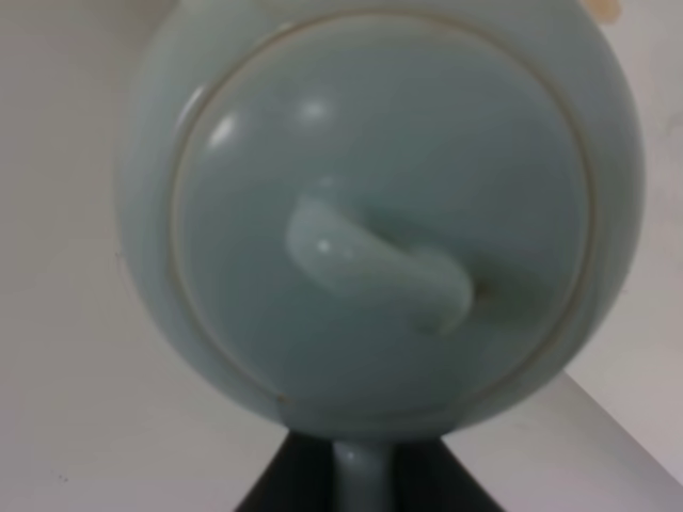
Input: How far back from the lens is the spot at pixel (73,405)?
Output: 32.8cm.
Input: How far back from the lens is the spot at pixel (586,445)?
Output: 37.9cm.
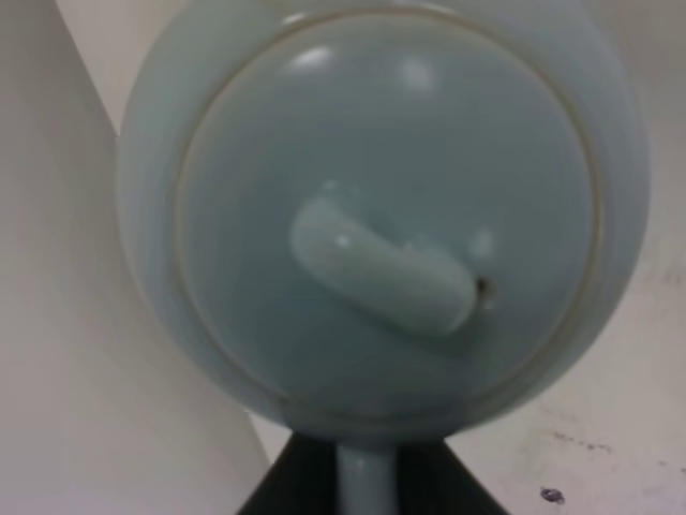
Input: How far back from the lens is the spot at pixel (91,424)?
Output: 43.4cm.
Input: How far back from the lens is the spot at pixel (26,195)?
Output: 36.0cm.
